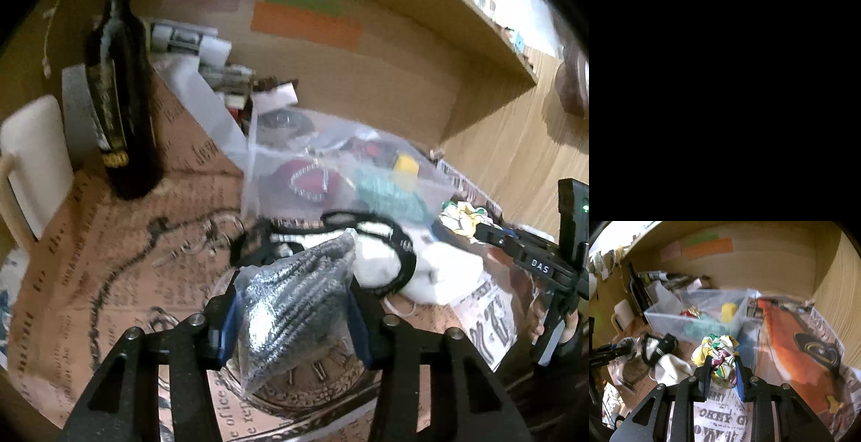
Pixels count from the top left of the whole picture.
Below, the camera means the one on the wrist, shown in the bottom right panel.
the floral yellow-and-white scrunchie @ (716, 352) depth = 0.121 meters
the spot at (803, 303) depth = 0.304 meters
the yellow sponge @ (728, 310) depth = 0.218 meters
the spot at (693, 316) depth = 0.287 meters
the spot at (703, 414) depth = 0.110 meters
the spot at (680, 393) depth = 0.059 meters
